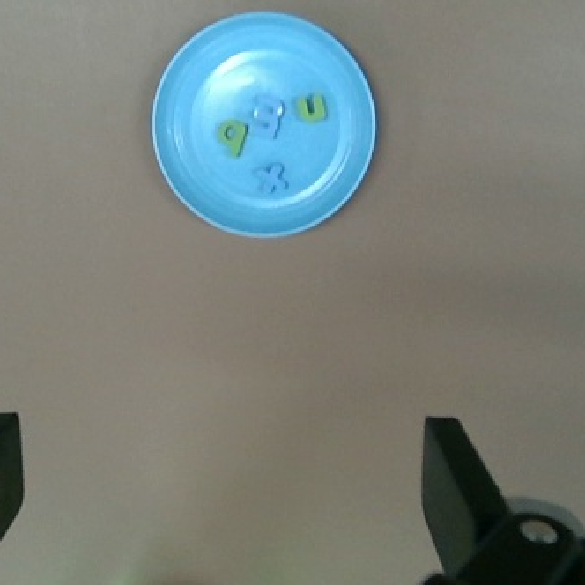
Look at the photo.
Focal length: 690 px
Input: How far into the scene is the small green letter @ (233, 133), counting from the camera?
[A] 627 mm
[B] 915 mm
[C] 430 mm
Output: A
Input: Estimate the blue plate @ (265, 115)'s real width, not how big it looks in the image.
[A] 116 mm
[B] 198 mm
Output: B
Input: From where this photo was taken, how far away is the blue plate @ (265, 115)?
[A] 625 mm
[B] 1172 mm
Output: A
